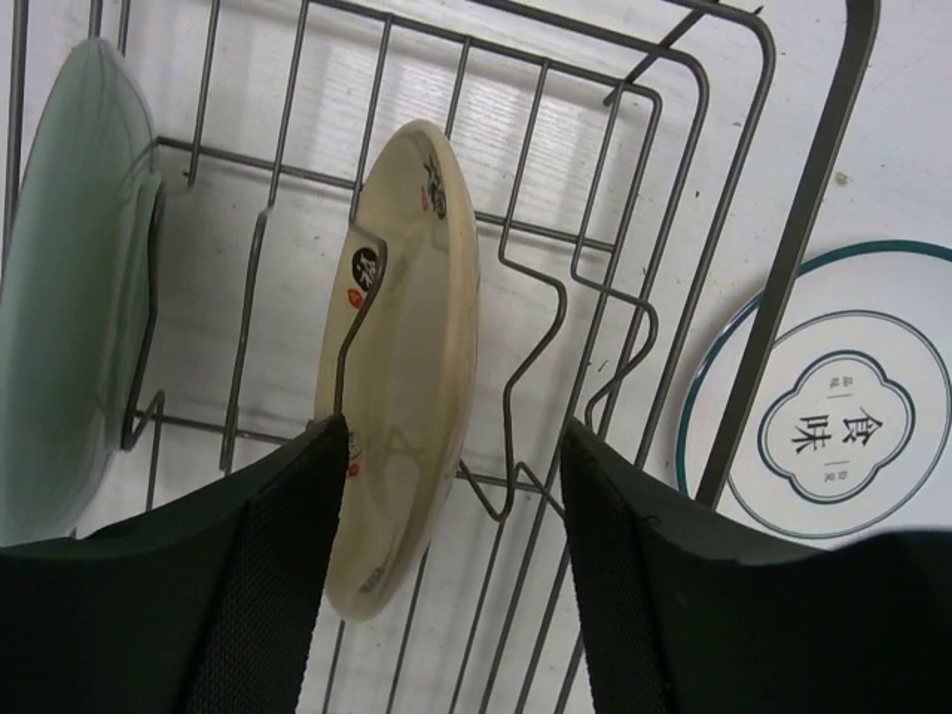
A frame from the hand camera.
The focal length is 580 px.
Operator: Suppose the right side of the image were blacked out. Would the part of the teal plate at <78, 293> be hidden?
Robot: no
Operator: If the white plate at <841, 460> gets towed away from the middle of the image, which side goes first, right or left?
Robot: right
